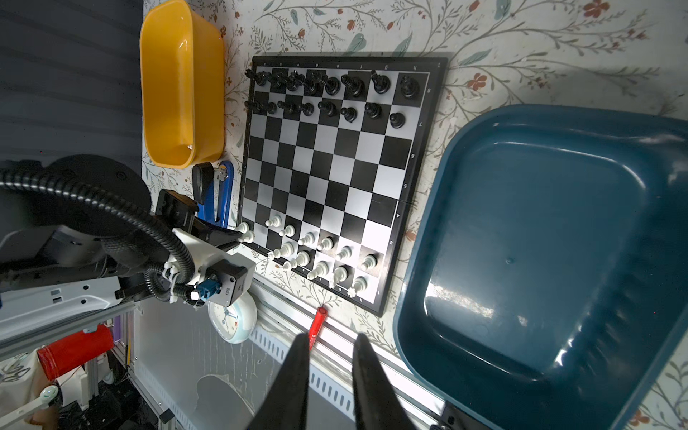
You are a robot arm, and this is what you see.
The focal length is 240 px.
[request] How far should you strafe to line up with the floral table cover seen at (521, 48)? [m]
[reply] Right by 0.179 m.
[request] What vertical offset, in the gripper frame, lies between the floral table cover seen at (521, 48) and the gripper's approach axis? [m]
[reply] Up by 0.112 m.
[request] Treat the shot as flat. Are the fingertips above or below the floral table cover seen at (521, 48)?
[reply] Below.
